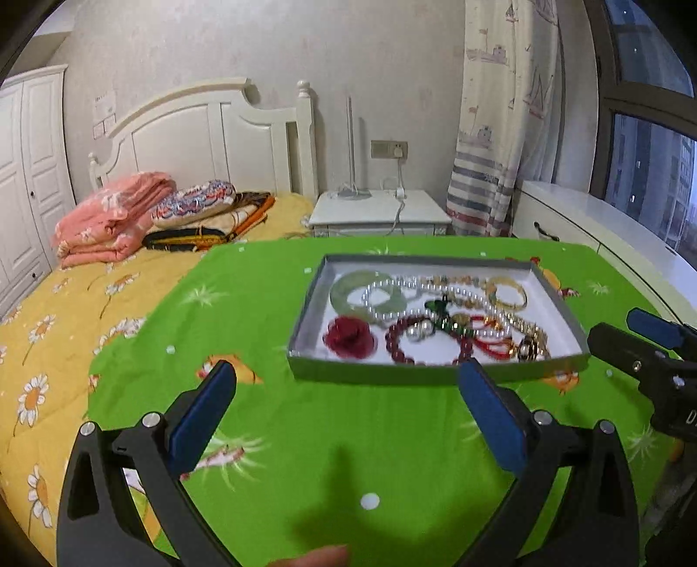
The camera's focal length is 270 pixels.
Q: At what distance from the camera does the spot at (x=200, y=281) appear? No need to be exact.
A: 36 cm
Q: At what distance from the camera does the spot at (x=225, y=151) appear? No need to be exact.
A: 111 cm
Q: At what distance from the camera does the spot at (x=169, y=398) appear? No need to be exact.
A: 20 cm
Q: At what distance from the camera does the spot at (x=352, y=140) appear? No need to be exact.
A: 112 cm
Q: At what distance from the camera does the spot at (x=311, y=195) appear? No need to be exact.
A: 124 cm
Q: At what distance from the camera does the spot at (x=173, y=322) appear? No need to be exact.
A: 28 cm
